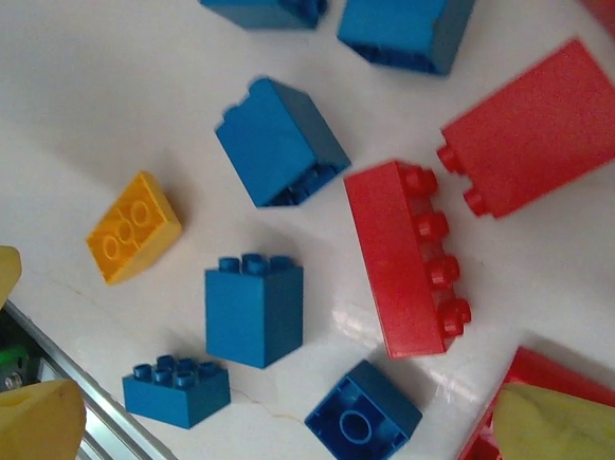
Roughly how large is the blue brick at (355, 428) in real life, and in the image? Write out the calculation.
Real size: about 3.6 cm
Edges: (331, 453), (396, 388)
Size in the image = sqrt((396 - 331)^2 + (453 - 388)^2) = 92 px
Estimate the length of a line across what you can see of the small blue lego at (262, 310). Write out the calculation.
Real size: about 4.3 cm
Edges: (205, 310), (302, 310)
Size in the image = 302 - 205 = 97 px
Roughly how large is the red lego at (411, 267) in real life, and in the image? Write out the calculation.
Real size: about 6.2 cm
Edges: (385, 163), (434, 354)
Size in the image = sqrt((434 - 385)^2 + (354 - 163)^2) = 197 px
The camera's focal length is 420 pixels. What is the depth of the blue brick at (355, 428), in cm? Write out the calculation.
Distance from the camera = focal length * real size / size in the image = 420 * 3.6 / 92 = 16.4 cm
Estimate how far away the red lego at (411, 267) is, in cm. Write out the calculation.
Distance from the camera = focal length * real size / size in the image = 420 * 6.2 / 197 = 13.2 cm
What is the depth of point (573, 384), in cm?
12.9
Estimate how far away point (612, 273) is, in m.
0.129
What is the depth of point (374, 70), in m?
0.162
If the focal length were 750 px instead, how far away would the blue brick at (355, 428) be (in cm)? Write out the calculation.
Distance from the camera = focal length * real size / size in the image = 750 * 3.6 / 92 = 29.3 cm
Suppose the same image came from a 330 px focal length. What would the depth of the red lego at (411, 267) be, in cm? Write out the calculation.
Distance from the camera = focal length * real size / size in the image = 330 * 6.2 / 197 = 10.4 cm
